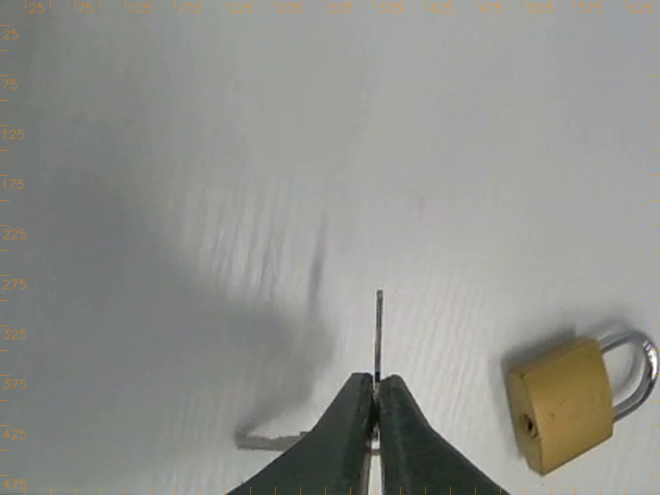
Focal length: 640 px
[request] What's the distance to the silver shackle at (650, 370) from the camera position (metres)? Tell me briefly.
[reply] 0.215 m or so.
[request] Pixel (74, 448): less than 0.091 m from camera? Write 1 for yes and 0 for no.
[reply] 0
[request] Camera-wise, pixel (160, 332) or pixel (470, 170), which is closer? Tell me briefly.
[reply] Pixel (160, 332), I think.
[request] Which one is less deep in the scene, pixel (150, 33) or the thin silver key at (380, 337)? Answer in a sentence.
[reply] It's pixel (150, 33).
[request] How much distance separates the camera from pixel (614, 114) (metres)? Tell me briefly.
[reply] 0.199 m, roughly.
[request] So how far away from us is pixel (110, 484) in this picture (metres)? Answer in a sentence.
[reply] I'd estimate 0.158 m.
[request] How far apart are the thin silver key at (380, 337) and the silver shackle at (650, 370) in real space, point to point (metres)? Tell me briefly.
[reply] About 0.109 m apart.
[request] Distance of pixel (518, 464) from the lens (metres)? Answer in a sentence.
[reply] I'd say 0.201 m.
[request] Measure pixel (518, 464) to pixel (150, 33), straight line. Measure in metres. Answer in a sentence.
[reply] I get 0.166 m.
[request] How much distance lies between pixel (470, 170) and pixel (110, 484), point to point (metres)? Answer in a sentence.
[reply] I get 0.128 m.
